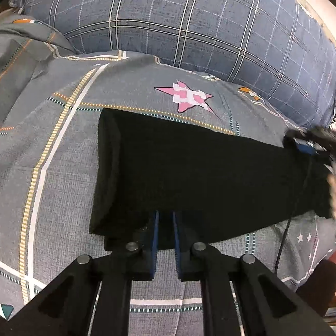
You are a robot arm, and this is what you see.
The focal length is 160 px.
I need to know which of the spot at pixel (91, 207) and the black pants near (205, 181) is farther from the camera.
the black pants near (205, 181)

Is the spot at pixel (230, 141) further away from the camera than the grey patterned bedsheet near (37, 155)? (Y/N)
Y

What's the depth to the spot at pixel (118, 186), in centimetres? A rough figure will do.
13 cm

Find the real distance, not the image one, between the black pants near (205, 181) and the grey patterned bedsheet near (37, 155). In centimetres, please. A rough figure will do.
18 cm

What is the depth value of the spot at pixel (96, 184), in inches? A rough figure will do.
5 in

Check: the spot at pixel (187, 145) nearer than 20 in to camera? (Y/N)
Y

